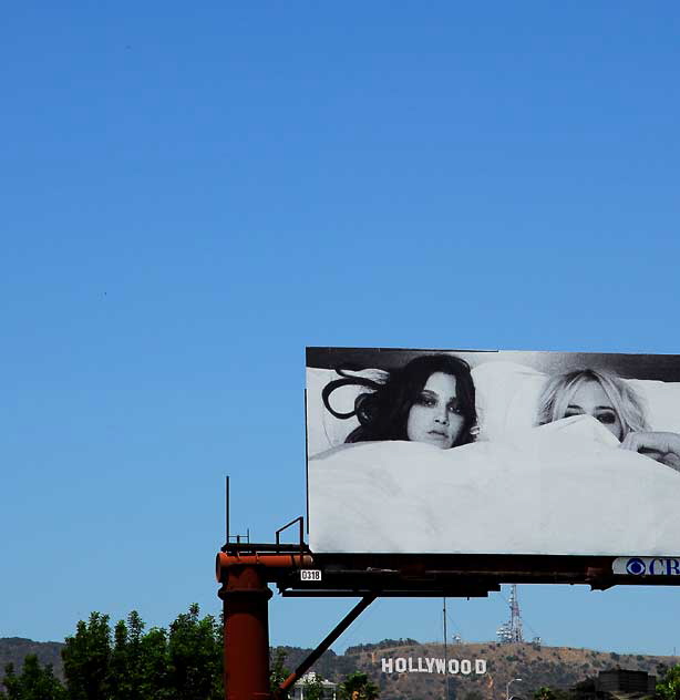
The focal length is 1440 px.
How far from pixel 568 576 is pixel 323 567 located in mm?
6445

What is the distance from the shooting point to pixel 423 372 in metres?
37.7

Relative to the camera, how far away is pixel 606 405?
38.6 metres

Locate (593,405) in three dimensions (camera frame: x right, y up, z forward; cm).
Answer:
(678, -150, 3847)

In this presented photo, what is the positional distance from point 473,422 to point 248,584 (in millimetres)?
7455

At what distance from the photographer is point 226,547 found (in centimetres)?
3516

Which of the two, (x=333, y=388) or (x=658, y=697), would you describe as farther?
(x=658, y=697)

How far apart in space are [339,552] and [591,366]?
28.6 ft

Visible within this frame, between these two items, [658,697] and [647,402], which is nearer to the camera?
[647,402]

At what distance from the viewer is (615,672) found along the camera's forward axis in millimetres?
67438

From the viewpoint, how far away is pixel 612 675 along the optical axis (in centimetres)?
6744

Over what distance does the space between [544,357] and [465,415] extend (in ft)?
8.95

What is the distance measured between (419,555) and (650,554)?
619cm

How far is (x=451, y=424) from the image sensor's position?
123 ft

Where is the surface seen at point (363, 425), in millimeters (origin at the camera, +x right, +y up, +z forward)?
(613, -1953, 36969)

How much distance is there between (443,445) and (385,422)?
5.42ft

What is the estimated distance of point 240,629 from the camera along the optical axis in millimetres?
34688

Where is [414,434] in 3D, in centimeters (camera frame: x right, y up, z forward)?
(194, -220, 3731)

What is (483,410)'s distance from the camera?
37844 millimetres

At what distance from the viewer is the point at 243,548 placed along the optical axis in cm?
3522

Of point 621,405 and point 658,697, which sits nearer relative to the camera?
point 621,405
